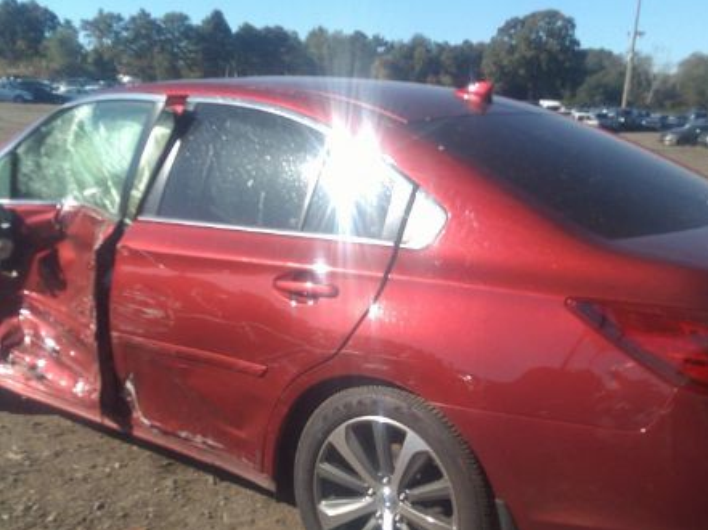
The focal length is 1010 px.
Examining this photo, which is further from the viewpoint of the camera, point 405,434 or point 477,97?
point 477,97

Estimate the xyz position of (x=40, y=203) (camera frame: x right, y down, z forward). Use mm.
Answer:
(-1316, -258, 4231)

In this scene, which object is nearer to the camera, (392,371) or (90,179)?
(392,371)

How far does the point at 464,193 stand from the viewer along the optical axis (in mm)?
3056

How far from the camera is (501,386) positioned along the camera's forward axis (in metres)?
2.76

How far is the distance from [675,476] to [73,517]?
2.24 m

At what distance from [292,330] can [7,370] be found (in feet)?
5.84

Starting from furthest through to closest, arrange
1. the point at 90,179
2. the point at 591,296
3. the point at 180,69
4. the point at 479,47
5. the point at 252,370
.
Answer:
the point at 479,47, the point at 180,69, the point at 90,179, the point at 252,370, the point at 591,296

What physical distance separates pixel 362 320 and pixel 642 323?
0.85 metres

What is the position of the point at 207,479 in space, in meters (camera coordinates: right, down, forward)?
(-0.60, 0.88, 4.10)

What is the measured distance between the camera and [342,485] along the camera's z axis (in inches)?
125

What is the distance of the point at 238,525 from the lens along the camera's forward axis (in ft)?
12.1

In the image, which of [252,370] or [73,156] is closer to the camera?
[252,370]

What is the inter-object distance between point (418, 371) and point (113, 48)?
6286 cm

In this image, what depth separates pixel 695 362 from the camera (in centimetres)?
254

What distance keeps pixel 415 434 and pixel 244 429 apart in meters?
0.75

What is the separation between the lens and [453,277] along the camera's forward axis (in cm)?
293

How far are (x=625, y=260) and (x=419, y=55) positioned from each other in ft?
73.2

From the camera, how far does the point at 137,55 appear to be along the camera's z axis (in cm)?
4173

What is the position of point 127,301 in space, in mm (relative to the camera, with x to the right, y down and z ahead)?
(-847, 136, 3752)

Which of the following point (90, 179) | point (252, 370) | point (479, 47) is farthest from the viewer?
point (479, 47)

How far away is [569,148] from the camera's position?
3.62 metres

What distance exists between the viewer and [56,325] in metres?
4.12
